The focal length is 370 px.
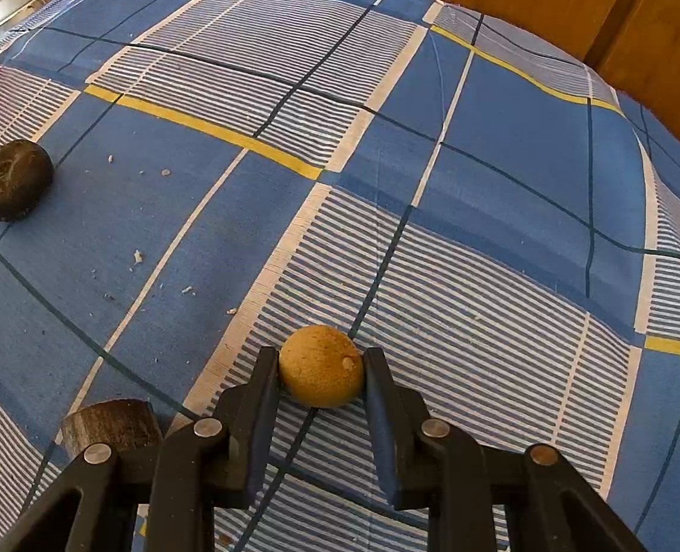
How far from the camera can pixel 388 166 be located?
6.28 inches

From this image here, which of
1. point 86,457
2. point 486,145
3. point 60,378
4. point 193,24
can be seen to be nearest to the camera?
point 86,457

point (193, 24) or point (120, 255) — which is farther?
point (193, 24)

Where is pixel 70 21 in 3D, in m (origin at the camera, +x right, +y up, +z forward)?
(-0.233, 0.221, 0.196)

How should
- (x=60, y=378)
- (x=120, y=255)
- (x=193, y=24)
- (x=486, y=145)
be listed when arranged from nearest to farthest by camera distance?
(x=60, y=378) → (x=120, y=255) → (x=486, y=145) → (x=193, y=24)

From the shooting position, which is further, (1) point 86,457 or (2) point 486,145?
(2) point 486,145

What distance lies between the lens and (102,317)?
0.121m

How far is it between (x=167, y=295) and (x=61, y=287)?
53mm

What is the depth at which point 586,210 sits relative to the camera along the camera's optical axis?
0.164 m

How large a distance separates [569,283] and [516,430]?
72 millimetres

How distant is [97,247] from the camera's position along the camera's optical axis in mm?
131

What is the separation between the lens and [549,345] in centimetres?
13.5

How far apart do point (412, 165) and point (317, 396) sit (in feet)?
0.361

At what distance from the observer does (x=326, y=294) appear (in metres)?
0.135

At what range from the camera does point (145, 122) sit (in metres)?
0.159

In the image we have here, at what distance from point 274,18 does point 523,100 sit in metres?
0.174

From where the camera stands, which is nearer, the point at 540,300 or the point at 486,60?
the point at 540,300

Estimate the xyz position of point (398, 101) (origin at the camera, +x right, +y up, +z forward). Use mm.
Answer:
(32, 92, 177)

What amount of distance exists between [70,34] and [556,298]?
1.240ft

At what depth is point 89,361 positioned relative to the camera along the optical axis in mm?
114

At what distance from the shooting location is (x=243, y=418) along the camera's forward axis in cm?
8.3

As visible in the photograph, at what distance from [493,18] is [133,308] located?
33.0cm

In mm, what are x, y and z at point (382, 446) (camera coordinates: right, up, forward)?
(11, -41, 82)
